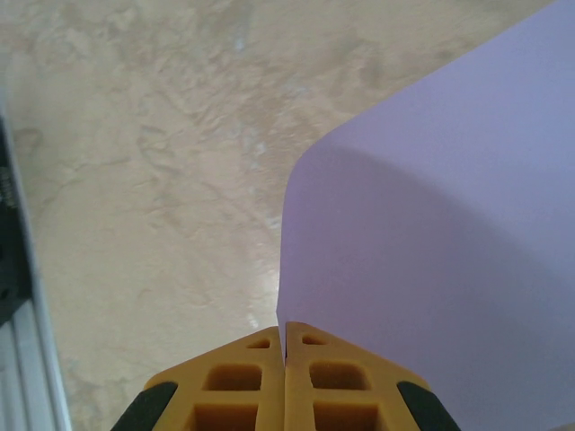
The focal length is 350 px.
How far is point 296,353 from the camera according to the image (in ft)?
0.244

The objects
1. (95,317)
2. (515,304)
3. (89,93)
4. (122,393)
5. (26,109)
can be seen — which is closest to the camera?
(515,304)

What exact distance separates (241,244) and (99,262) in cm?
11.2

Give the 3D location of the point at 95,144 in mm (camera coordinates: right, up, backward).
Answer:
(-134, 49, -248)

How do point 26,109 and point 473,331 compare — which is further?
point 26,109

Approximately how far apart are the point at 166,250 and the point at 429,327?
13.8cm

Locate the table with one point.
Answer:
(135,179)

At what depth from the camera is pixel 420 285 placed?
12.6 cm

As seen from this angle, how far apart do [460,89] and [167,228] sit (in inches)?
6.17

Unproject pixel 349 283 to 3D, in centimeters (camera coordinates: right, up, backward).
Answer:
(2.5, -2.8, -14.0)

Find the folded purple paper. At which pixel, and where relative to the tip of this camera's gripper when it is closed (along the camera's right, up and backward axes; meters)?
[431,250], offset (0.052, 0.020, -0.032)

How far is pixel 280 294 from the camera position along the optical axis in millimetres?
155

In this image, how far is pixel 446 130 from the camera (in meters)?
0.131

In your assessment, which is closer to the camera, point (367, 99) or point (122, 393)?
point (367, 99)

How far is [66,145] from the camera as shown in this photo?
0.881 ft

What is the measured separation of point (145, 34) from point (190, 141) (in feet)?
0.329

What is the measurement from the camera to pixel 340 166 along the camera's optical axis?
150 mm

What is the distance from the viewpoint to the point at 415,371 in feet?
0.402

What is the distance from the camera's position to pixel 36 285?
0.257m
